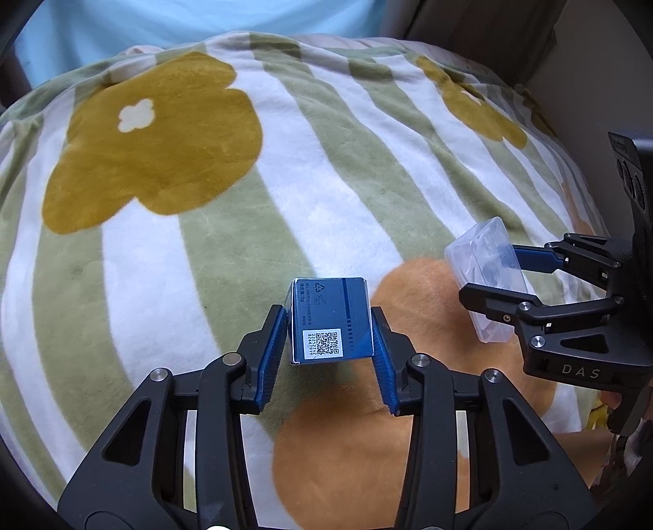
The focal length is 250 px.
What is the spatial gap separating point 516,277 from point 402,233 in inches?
4.01

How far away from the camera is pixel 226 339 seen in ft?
0.427

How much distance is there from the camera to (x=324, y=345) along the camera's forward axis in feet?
0.316

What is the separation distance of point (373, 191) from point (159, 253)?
174 millimetres

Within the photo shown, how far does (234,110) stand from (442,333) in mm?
274

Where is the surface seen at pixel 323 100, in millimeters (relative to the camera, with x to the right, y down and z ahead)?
(-5, -169, 252)

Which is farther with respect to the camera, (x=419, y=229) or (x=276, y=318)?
(x=419, y=229)

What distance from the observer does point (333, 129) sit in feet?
0.763

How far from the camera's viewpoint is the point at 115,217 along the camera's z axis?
0.140 meters

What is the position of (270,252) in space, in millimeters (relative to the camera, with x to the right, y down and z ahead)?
(-37, 2, 160)

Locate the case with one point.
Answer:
(485, 281)

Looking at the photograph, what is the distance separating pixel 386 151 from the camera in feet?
0.792

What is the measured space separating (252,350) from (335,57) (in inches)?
16.22

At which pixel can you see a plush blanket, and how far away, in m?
(285, 183), 0.191 m

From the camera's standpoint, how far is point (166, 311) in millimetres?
125

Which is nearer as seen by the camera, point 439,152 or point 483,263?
point 483,263

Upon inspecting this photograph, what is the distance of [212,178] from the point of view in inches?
7.04

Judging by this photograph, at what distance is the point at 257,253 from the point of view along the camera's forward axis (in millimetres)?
158

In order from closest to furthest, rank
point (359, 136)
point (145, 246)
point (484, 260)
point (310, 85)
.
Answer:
point (145, 246)
point (484, 260)
point (359, 136)
point (310, 85)

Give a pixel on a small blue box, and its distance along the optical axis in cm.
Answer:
[331,320], 10.2 cm
